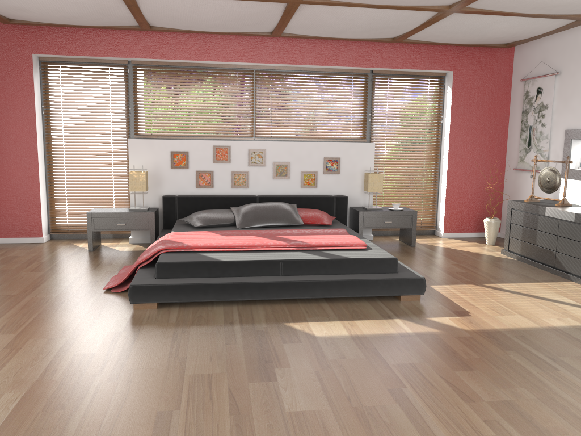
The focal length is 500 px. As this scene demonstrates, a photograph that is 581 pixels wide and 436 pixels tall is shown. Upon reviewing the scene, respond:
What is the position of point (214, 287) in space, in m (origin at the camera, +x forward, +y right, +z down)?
(3.59, -0.54, 0.50)

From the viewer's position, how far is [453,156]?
641 cm

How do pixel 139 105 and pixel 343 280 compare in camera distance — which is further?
pixel 139 105

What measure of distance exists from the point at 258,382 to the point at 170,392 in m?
0.43

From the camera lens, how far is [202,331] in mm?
3169

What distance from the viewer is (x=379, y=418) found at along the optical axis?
2.19 m

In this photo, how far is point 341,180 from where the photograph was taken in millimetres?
6132

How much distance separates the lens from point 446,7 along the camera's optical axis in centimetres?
440

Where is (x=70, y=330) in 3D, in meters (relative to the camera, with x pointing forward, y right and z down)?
(3.15, -1.38, 0.70)

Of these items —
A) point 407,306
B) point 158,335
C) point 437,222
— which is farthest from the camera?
point 437,222

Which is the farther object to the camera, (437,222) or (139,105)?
(437,222)

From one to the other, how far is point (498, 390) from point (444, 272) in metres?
2.36

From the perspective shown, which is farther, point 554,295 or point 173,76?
point 173,76

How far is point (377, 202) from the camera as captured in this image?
21.5 ft

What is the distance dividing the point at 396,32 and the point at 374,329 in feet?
11.2

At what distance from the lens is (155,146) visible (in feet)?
18.9

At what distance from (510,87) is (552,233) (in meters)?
2.42

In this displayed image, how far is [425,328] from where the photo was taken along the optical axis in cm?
327

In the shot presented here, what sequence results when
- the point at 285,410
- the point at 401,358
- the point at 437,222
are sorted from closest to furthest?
the point at 285,410, the point at 401,358, the point at 437,222

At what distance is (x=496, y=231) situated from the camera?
238 inches

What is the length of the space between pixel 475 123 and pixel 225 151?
3.18m

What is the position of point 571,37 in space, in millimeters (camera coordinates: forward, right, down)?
(5314, 2969, -1908)

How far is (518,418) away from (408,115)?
15.9 ft
